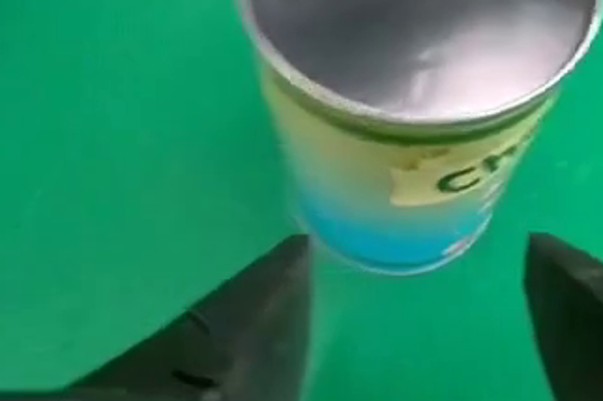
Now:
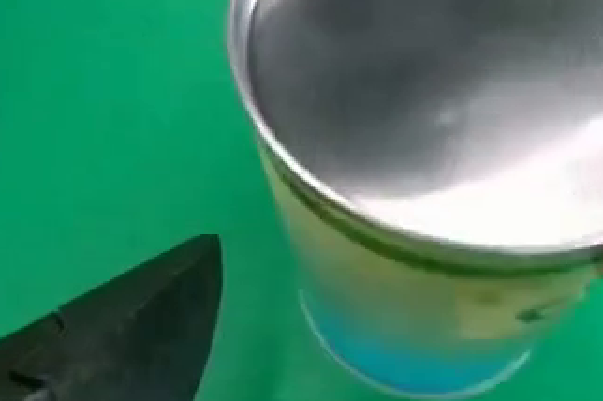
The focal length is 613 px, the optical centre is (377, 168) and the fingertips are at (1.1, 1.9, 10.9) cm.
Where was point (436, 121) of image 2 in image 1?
[397, 49]
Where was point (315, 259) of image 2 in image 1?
[316, 160]
